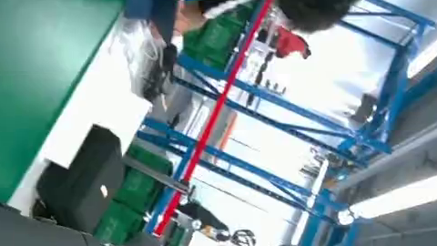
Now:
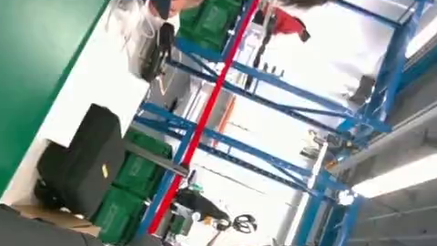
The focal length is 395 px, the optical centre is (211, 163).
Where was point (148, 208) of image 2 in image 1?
[147, 223]
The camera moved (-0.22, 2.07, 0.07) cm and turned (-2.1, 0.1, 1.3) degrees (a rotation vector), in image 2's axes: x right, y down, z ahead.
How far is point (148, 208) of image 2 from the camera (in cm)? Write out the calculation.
In image 1: (147, 223)
Lens distortion: small
Without the rotation = (147, 223) rotated by (2.1, -0.1, -1.3) degrees = (148, 210)
Parallax in y = 210 - 208 = 2 px, too small to triangulate
Estimated depth ~ 259.8 cm
